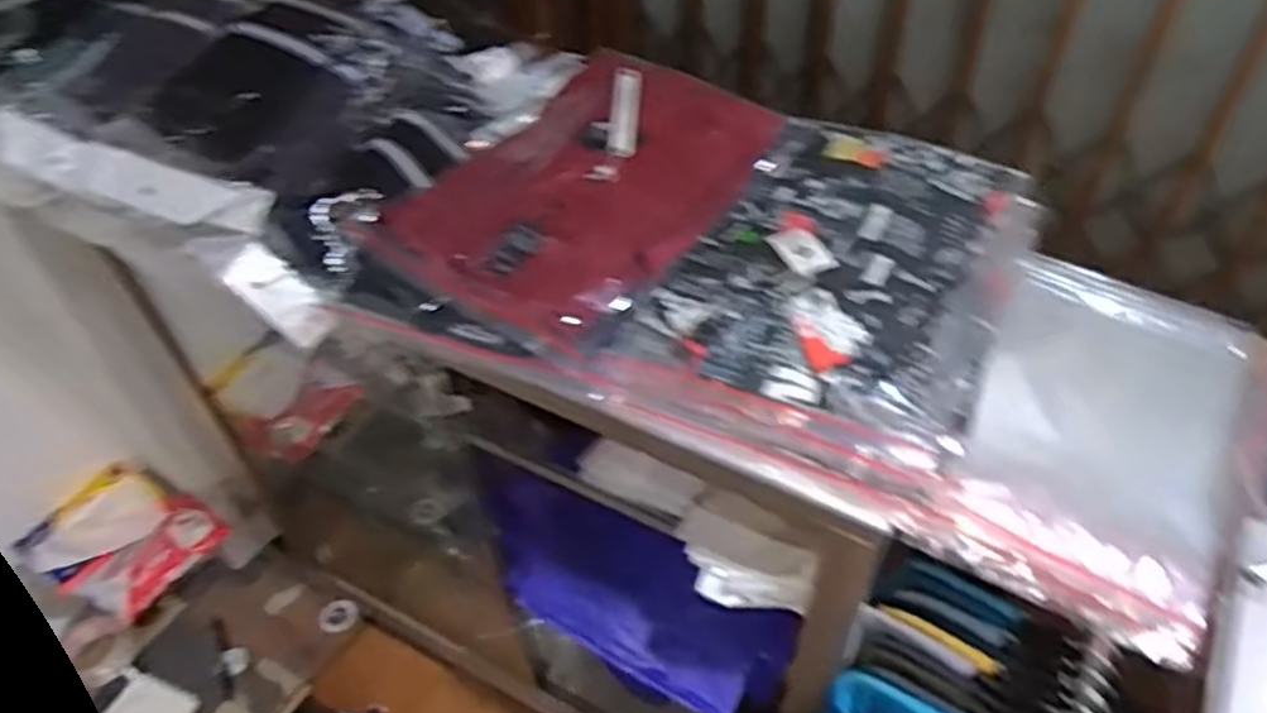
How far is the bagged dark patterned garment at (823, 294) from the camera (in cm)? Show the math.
Edges: (614, 326), (956, 453)
True size ~ 33.5 cm
Apparent size = sqrt((956 - 614)**2 + (453 - 326)**2) = 365 px
Focal length ~ 840 px
Distance from the camera = focal length * true size / apparent size = 840 * 33.5 / 365 = 77.1 cm
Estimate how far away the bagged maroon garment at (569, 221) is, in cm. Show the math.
Edges: (417, 331), (702, 80)
True size ~ 36.5 cm
Apparent size = sqrt((702 - 417)**2 + (331 - 80)**2) = 380 px
Distance from the camera = focal length * true size / apparent size = 840 * 36.5 / 380 = 80.7 cm
